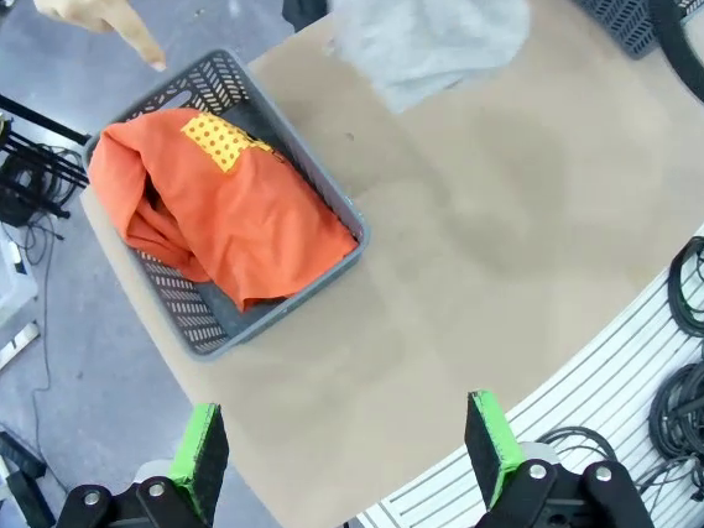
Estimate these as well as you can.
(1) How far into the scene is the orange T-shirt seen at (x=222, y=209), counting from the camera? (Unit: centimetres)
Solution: 48.6 centimeters
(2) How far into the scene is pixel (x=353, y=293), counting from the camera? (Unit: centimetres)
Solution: 55.3 centimeters
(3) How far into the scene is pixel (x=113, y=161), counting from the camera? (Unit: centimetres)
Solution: 41.2 centimeters
